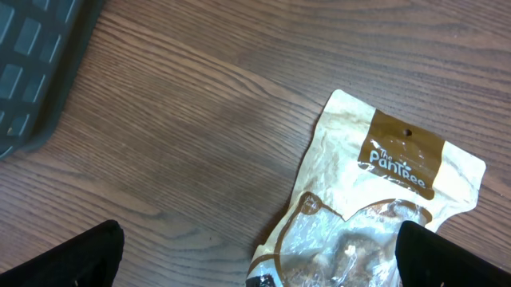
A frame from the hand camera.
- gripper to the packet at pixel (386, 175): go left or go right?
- Right
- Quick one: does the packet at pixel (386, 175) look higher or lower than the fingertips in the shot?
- Higher
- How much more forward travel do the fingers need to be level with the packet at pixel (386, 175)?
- Approximately 115 mm
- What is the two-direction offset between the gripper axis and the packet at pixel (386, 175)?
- Right: 111 mm, then down: 48 mm
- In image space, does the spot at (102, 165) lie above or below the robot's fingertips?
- Above
